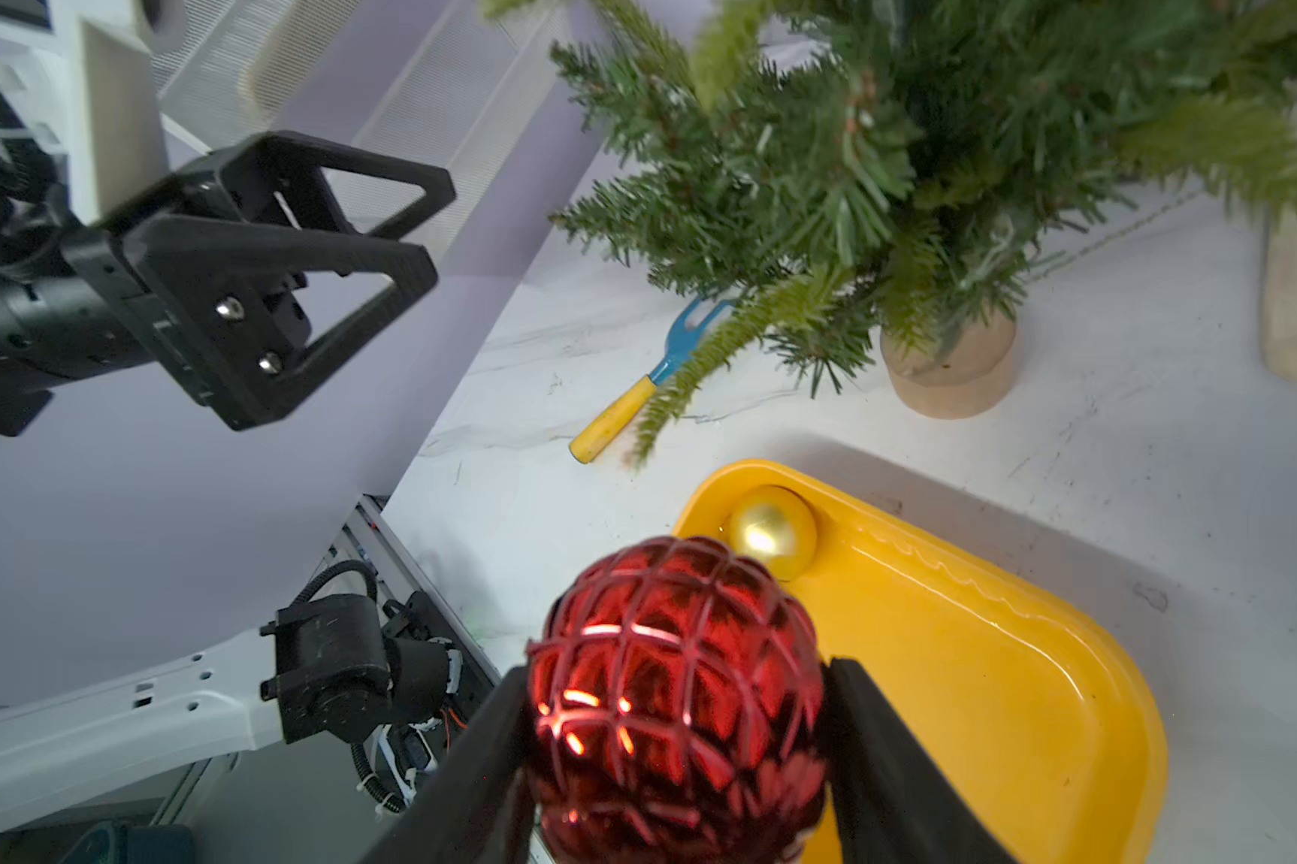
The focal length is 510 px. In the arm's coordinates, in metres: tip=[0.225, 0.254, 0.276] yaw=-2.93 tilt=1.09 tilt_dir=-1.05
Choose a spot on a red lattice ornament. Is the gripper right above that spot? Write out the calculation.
Red lattice ornament: pixel (675, 678)
Going straight down, the gripper lands at: (681, 693)
Gap right in the image ≈ 0.013 m
Gap up in the image ≈ 0.000 m
Image right, in the arm's axes = (cos(yaw), sin(yaw)) = (cos(-2.93), sin(-2.93)) = (-0.978, -0.210)
Image up, in the arm's axes = (-sin(yaw), cos(yaw)) = (0.210, -0.978)
Move = gap right × image right + gap up × image up = 0.013 × (-0.978, -0.210) + 0.000 × (0.210, -0.978) = (-0.013, -0.003) m
Target = tip + move = (0.225, 0.254) + (-0.013, -0.003) = (0.212, 0.251) m
Length of the move = √((-0.013)² + (-0.003)²) = 0.013 m
Lined up (within 0.02 m)? 0.013 < 0.02, so yes
